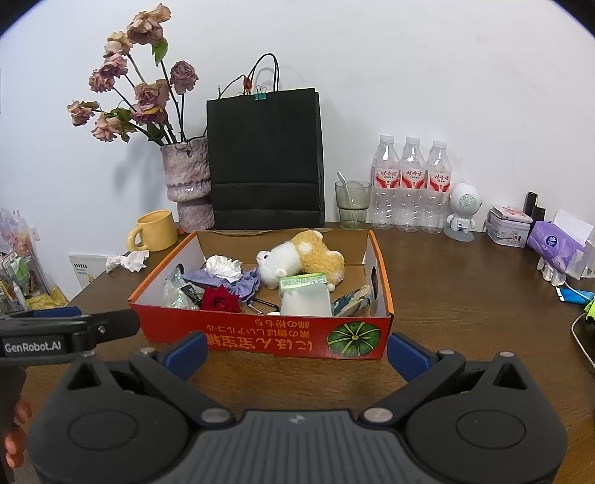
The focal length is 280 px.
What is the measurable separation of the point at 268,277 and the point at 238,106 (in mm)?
386

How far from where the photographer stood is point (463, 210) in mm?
563

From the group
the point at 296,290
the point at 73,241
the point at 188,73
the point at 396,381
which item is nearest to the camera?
the point at 396,381

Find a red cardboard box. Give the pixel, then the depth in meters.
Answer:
(260, 337), 0.311 meters

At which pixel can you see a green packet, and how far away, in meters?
[302,279], 0.383 meters

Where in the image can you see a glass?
[351,205]

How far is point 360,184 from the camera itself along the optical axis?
656 mm

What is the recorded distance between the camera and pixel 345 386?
28.5 cm

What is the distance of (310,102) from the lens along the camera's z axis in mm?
476

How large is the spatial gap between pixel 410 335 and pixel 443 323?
0.203ft

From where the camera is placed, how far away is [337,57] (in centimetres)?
50.3

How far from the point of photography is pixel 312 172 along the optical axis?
550 mm

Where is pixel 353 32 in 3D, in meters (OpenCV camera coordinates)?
(0.128, -0.544, 0.459)

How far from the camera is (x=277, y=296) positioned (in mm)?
435

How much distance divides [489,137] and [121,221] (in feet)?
3.918

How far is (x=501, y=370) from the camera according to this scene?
67 mm

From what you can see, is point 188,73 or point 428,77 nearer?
point 188,73

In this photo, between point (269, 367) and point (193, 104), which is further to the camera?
point (193, 104)

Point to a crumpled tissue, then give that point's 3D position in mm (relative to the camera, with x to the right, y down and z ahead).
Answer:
[128,260], at (-386, -16, 546)

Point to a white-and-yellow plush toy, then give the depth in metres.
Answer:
[297,258], 0.435 metres

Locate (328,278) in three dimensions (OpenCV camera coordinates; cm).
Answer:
(4.6, 1.6, 42.5)

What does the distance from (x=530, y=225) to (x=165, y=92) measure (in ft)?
3.015
